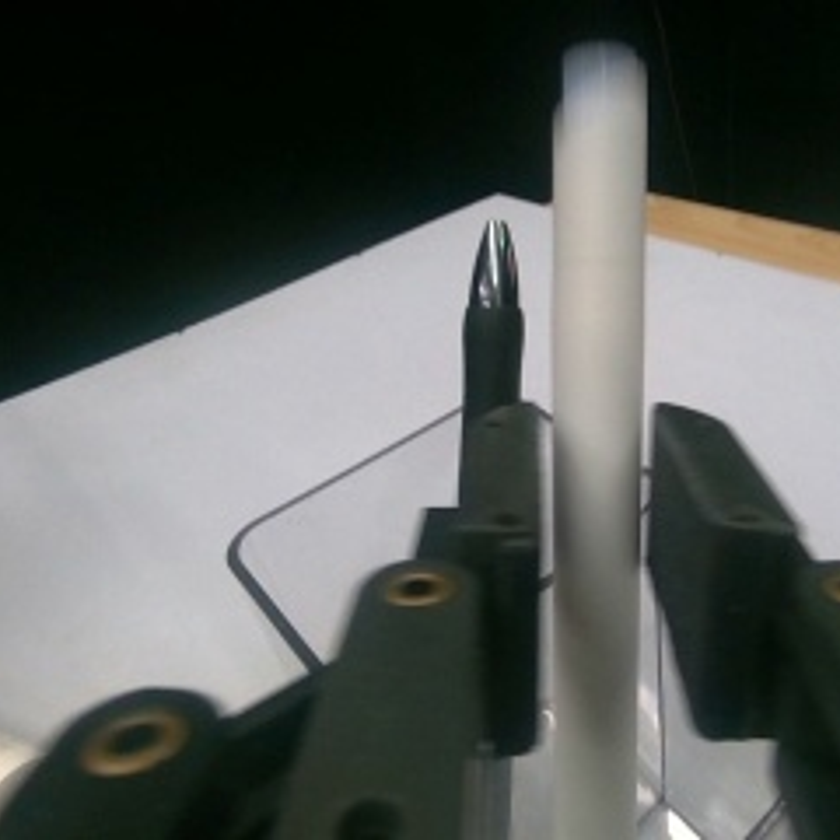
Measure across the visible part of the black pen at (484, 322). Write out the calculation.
Physical size ≈ 1.1 cm
Edge pixels: (463, 322), (523, 322)
Size in the image = 523 - 463 = 60 px
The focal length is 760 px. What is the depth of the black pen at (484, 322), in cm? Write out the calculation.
Distance from the camera = focal length * physical size / size in the image = 760 * 1.1 / 60 = 13.9 cm
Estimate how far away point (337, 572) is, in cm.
26.4
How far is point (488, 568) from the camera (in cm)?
7.2
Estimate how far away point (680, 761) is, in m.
0.192
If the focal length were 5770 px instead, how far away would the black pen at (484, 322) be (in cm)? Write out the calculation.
Distance from the camera = focal length * physical size / size in the image = 5770 * 1.1 / 60 = 105.8 cm
